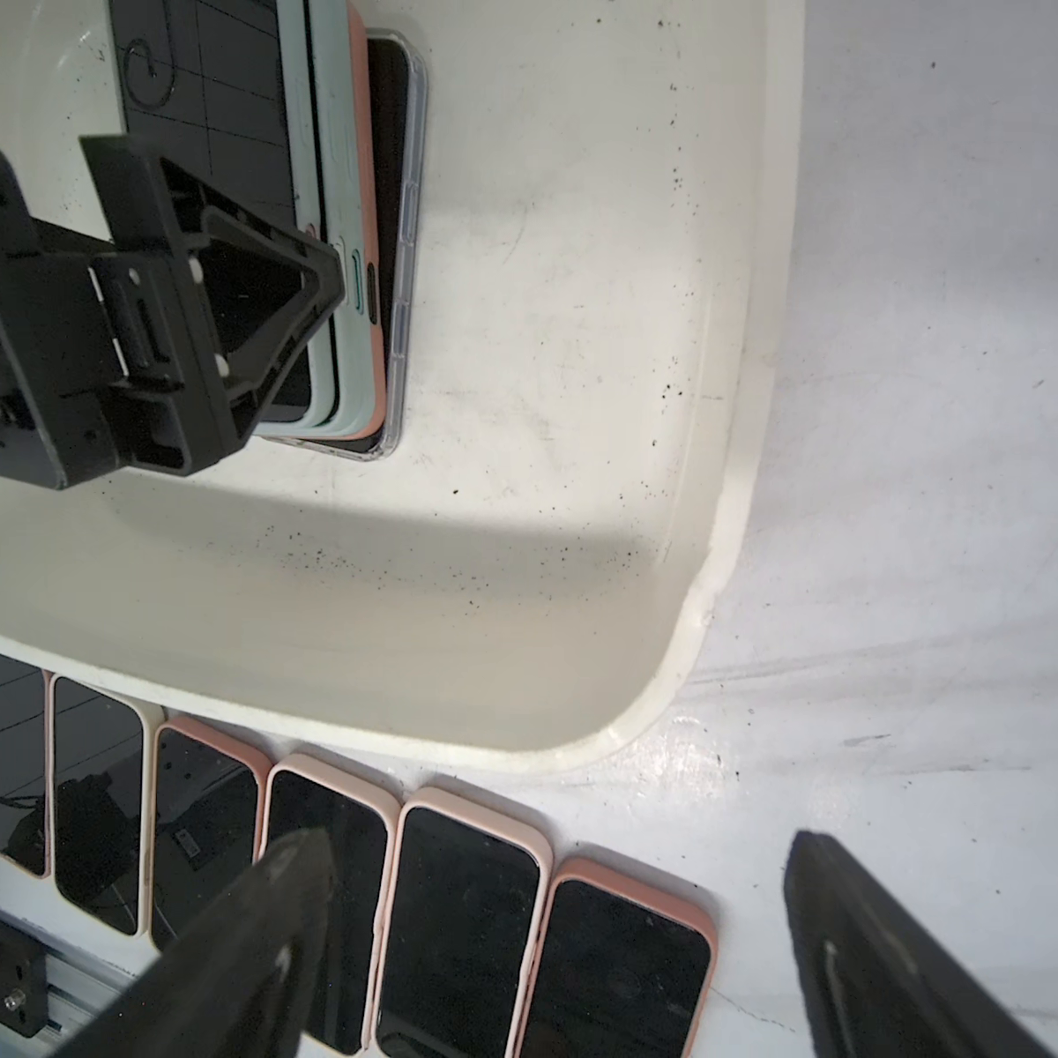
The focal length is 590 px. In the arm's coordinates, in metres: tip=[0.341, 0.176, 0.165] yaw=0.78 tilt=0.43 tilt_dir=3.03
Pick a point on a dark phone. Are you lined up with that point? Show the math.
Dark phone: at (1, 681)
Where the gripper would land: (635, 690)
Error right in the image ≈ -0.397 m
Error up in the image ≈ -0.073 m
Image right, in the arm's axes = (cos(yaw), sin(yaw)) = (cos(0.78), sin(0.78)) = (0.711, 0.703)
Image up, in the arm's axes = (-sin(yaw), cos(yaw)) = (-0.703, 0.711)
Move = error right × image right + error up × image up = -0.397 × (0.711, 0.703) + (-0.073) × (-0.703, 0.711) = (-0.231, -0.331) m
New position = tip + move = (0.341, 0.176) + (-0.231, -0.331) = (0.110, -0.155) m
Distance to move = √((-0.231)² + (-0.331)²) = 0.404 m
Lined up (within 0.02 m)? 0.404 ≥ 0.02, so no
